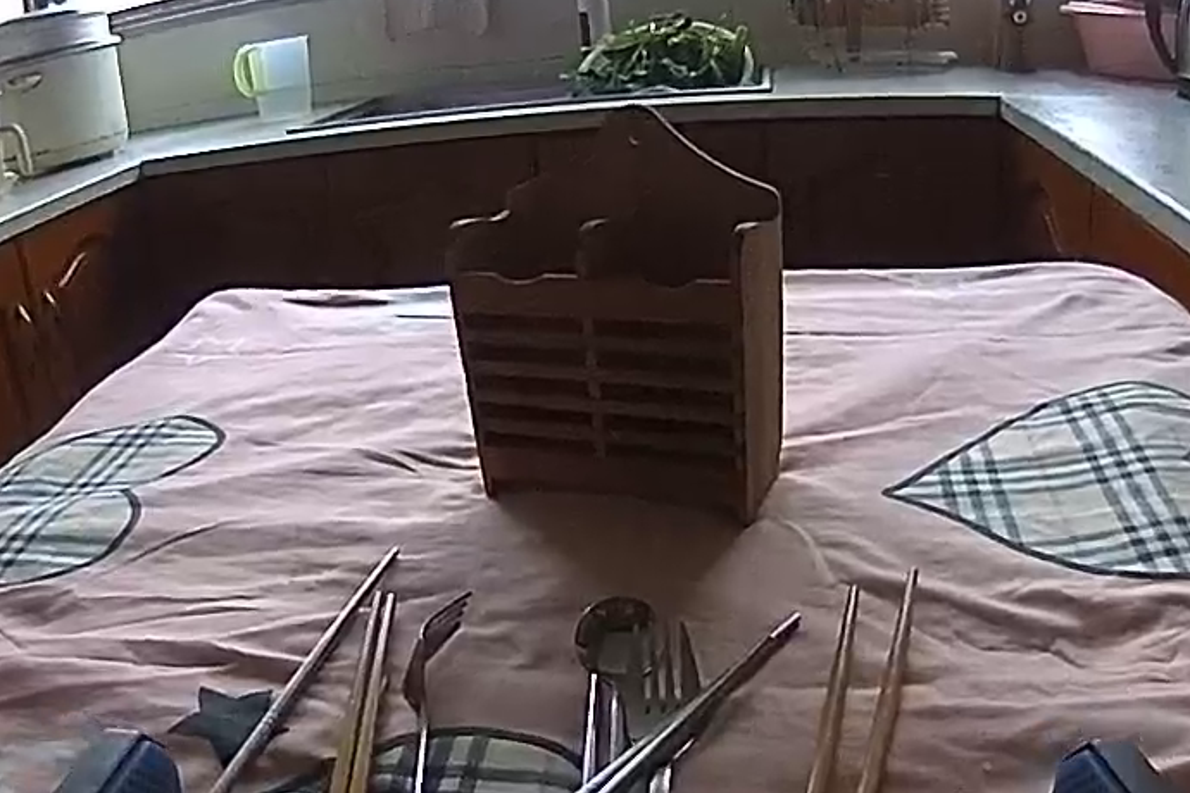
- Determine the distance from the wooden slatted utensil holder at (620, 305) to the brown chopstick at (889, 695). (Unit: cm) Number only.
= 21.2
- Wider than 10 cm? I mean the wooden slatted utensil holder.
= Yes.
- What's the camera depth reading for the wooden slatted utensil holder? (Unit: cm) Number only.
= 47.4
